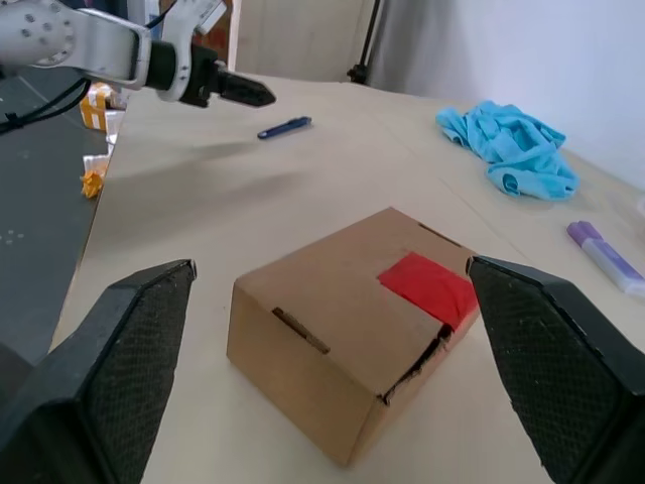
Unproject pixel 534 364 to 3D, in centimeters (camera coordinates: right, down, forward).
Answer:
(4.1, 2.3, 7.4)

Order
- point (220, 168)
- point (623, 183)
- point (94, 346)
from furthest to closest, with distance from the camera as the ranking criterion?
point (623, 183)
point (220, 168)
point (94, 346)

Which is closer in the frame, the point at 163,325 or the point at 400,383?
the point at 163,325

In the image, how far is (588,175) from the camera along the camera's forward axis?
65.3 centimetres

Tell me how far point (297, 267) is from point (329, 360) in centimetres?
6.3

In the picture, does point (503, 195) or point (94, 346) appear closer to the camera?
point (94, 346)

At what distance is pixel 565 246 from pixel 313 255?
1.087 feet

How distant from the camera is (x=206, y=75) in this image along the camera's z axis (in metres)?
0.40

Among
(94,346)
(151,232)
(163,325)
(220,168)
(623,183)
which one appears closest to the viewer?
(94,346)

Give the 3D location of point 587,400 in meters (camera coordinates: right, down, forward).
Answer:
(0.042, 0.025, 0.062)

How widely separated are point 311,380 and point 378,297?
56 mm

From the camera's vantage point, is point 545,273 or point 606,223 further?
point 606,223

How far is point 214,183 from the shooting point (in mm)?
395

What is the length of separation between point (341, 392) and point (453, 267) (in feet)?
0.39

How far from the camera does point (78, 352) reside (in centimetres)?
5.9

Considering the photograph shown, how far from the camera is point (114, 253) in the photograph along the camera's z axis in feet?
0.94

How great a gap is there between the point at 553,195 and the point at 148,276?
1.910ft

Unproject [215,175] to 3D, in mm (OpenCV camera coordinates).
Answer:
(-103, -66, 407)

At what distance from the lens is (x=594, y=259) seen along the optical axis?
0.41m

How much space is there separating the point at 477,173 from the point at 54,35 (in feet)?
1.65

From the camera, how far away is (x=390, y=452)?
0.19 metres

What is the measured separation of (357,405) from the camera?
167 mm

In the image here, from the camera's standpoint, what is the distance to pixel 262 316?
0.19 metres
